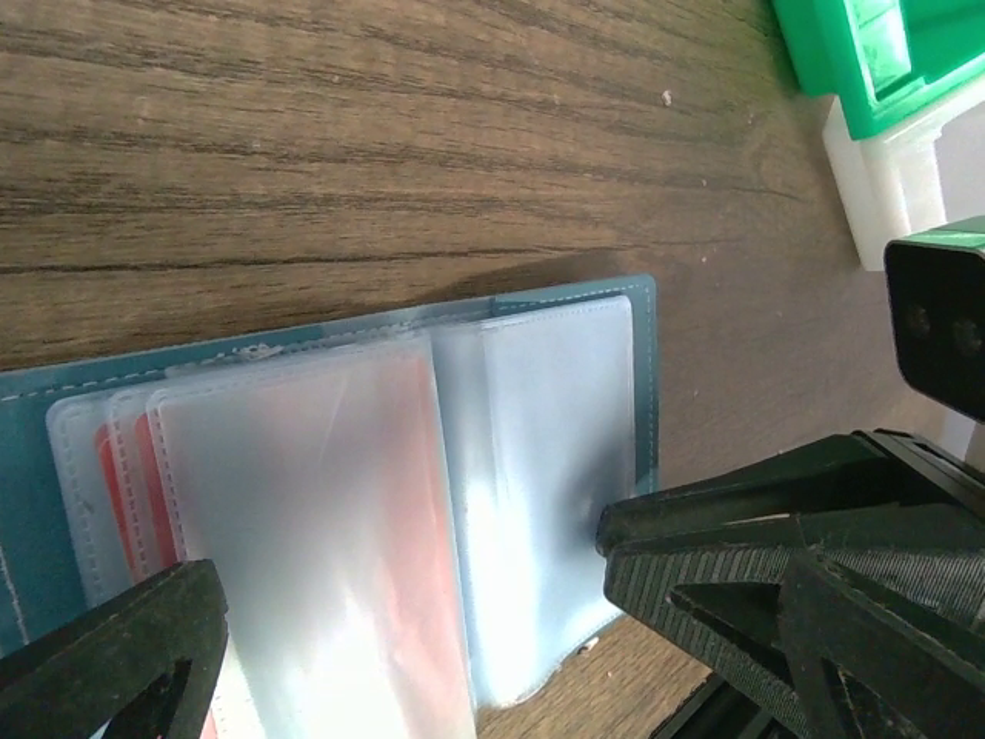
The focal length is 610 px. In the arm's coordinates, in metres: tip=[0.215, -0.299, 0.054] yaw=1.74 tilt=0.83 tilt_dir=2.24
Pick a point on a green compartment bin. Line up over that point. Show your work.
Green compartment bin: at (890, 57)
Where the gripper would land: (387, 543)
Gap right in the image ~ 0.209 m
Gap up in the image ~ 0.145 m
Image right, in the arm's axes = (cos(yaw), sin(yaw)) = (cos(1.74), sin(1.74)) = (-0.168, 0.986)
Image up, in the arm's axes = (-sin(yaw), cos(yaw)) = (-0.986, -0.168)
Move = gap right * image right + gap up * image up = 0.209 * (-0.168, 0.986) + 0.145 * (-0.986, -0.168) = (-0.178, 0.182) m
Goal = tip + move = (0.215, -0.299) + (-0.178, 0.182) = (0.037, -0.117) m
Length of the move = sqrt((-0.178)**2 + 0.182**2) = 0.255 m
Lined up to begin with (within 0.02 m)? 0.255 >= 0.02, so no
